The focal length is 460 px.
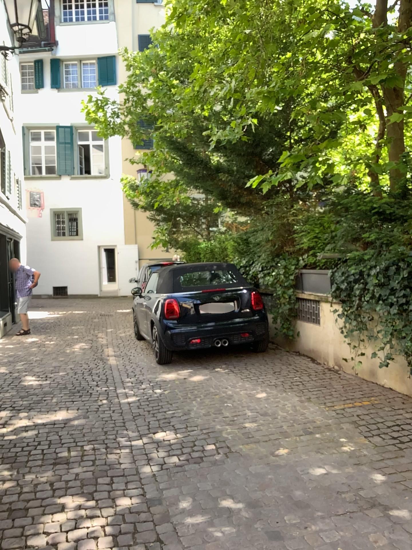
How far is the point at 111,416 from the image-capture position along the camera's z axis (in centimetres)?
426

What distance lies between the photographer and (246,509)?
103 inches

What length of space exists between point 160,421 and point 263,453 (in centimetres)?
113

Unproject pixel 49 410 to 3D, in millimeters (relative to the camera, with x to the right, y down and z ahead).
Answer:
(-1537, 1335, 4469)

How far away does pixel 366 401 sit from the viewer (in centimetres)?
436

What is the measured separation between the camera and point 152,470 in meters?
3.14

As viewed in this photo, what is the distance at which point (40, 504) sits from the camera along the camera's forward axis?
106 inches

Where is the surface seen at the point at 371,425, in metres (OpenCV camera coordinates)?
(1.36, 1.25, 3.78)

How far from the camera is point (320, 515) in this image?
8.21 feet

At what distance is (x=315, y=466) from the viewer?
3088 millimetres

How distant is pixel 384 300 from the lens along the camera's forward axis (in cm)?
454

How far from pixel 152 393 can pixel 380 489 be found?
274cm

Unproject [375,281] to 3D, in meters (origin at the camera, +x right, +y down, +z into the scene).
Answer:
(1.68, 0.08, 4.57)

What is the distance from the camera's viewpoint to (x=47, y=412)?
441cm
